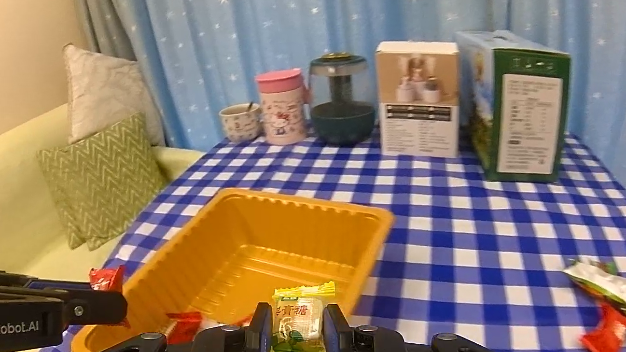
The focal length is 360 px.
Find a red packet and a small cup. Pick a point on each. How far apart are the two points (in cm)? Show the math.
Red packet: pixel (597, 339), depth ≈ 23.7 cm
Small cup: pixel (240, 121), depth ≈ 72.8 cm
Offset across the image ≈ 51.2 cm
Depth offset = 72.8 - 23.7 = 49.1 cm
Total distance = √(offset across the image² + depth offset²) = √(51.2² + 49.1²) = 70.9 cm
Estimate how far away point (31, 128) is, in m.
1.058
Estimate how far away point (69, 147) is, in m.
1.041
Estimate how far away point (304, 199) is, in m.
0.408
